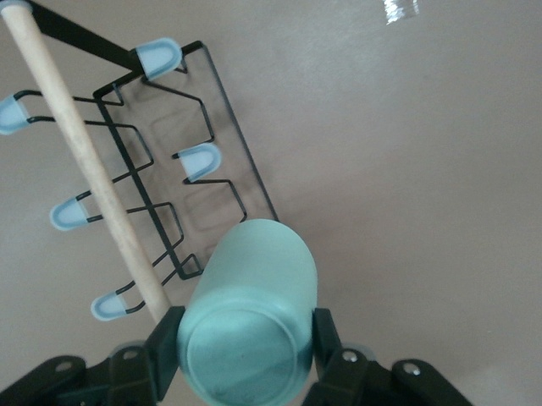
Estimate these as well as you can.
Q1. how much further back is the surface at [433, 206] compared to the sage green cup at [251, 326]
Reply in plain English.
A1. Approximately 22.4 cm.

Q2. Identify whichever of the surface at [377, 24] and the surface at [190, 373] lies farther from the camera. Reply in plain English.
A2. The surface at [377, 24], by depth.

Q3. How far does the camera sit from the surface at [270, 145]? Reply in plain English.
A3. Around 35.1 cm.

